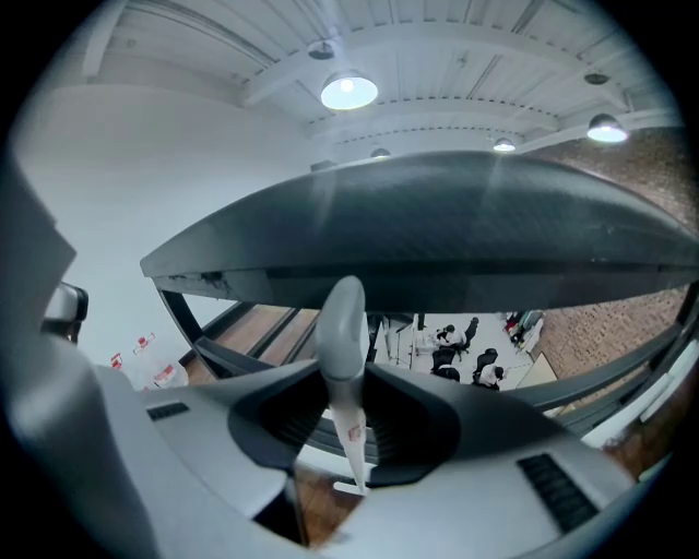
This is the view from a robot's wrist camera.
1. When you look at this photo, can you tell me which of the two, the surface at (392, 149) or the surface at (199, 330), is positioned farther away from the camera that took it?
a) the surface at (199, 330)
b) the surface at (392, 149)
b
2. distance from the surface at (282, 158) to the surface at (421, 134)?
a) 7.09m
b) 3.96m
b
3. I want to know how far the surface at (210, 354) is from the camera.
a) 0.51m
b) 0.27m
c) 0.15m
d) 0.08m
b
